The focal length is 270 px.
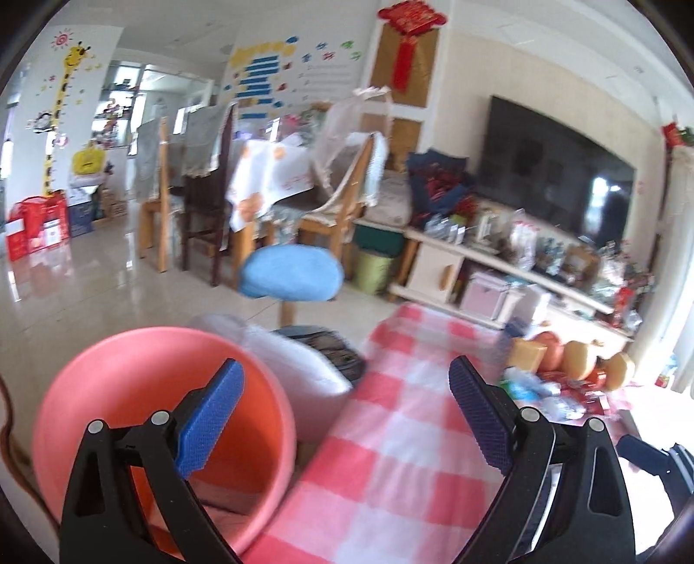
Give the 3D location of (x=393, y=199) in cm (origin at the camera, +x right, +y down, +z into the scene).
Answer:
(26.6, -52.2, 151.9)

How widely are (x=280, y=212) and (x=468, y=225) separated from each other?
1.047 meters

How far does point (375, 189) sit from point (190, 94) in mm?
4533

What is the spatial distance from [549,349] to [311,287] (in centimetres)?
53.2

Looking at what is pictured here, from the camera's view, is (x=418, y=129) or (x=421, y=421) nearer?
(x=421, y=421)

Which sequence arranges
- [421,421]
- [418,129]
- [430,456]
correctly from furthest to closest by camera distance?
[418,129]
[421,421]
[430,456]

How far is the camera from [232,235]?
1.257 metres

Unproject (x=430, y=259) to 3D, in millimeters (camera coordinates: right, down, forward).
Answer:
(440, -151, 1401)

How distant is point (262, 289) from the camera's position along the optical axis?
0.581m

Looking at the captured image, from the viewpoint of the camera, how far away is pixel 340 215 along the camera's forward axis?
128.5 centimetres

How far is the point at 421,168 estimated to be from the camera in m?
1.380

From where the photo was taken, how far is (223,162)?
1010 mm

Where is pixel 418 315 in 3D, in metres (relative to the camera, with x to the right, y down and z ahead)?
(0.130, 0.052, 0.486)

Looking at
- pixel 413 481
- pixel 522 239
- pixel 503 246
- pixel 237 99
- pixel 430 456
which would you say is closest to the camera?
pixel 413 481

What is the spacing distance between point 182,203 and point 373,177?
1.085 metres

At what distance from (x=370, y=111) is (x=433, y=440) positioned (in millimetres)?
1819

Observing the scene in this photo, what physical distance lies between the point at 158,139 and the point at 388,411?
1563 millimetres

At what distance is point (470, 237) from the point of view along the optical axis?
1.354 m

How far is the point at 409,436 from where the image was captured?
0.229 meters

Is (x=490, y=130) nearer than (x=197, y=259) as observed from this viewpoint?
Yes

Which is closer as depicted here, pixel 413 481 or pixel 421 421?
pixel 413 481

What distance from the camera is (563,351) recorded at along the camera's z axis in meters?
0.344

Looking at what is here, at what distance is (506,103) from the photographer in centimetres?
114.4
